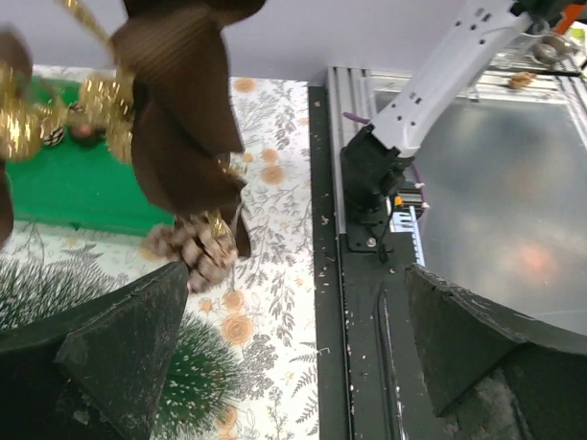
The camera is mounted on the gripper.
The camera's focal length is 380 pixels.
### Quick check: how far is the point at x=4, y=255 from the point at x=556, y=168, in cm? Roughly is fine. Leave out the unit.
93

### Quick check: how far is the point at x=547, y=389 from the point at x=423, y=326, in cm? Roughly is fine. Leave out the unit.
6

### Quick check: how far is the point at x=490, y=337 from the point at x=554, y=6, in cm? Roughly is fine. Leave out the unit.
43

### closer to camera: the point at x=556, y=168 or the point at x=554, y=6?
point at x=554, y=6

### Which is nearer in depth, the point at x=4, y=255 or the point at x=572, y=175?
point at x=4, y=255

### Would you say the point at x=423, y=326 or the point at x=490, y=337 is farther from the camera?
point at x=423, y=326

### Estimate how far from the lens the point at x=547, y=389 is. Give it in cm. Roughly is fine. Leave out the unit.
6

